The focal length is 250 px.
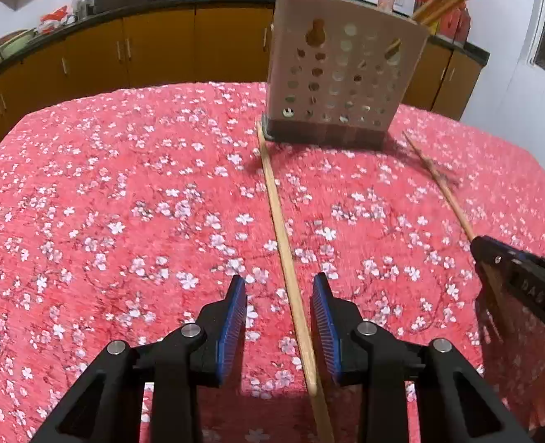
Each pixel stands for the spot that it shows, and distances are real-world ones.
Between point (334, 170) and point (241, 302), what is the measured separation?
5.84 inches

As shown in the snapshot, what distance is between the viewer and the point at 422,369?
0.062 metres

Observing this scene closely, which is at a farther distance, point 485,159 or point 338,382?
point 485,159

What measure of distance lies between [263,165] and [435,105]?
184.2cm

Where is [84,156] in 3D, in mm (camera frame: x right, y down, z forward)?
(-193, -65, 202)

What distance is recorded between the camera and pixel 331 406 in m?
0.100

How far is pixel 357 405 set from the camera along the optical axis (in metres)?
0.101

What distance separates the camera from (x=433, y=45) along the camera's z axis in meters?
1.051

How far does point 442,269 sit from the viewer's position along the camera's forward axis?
15.8 centimetres

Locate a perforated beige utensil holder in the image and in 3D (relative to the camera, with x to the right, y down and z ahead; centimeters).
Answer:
(343, 72), at (5.9, -12.5, 18.2)

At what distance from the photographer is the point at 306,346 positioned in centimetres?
12.1

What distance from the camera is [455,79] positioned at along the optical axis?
4.017ft

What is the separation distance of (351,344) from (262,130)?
0.217m

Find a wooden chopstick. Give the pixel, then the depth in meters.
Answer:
[281,230], 0.166 meters

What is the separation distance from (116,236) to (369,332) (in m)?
0.160

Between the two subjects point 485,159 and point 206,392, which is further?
point 485,159

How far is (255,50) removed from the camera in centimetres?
107.5

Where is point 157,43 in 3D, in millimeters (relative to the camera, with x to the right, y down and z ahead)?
(-577, -873, 940)

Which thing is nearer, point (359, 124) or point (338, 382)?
point (338, 382)
